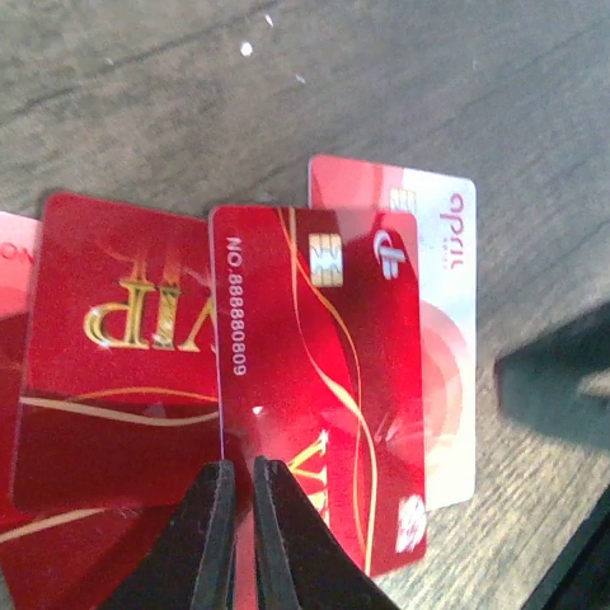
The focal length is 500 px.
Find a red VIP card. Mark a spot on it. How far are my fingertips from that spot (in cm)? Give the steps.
Where the fingertips would meet: at (244, 490), depth: about 9.5 cm
Red VIP card: at (118, 426), depth: about 8.9 cm
Ahead = object depth - fingertip depth = 8.9 - 9.5 = -0.6 cm
Right of the fingertips: about -2.3 cm
Down from the fingertips: about -1.4 cm
Straight-line distance = sqrt(ahead^2 + right^2 + down^2) = sqrt((-0.6)^2 + (-2.3)^2 + (-1.4)^2) = 2.8 cm
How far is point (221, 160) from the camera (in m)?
0.100
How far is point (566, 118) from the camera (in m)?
0.153
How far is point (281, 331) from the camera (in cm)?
10.2
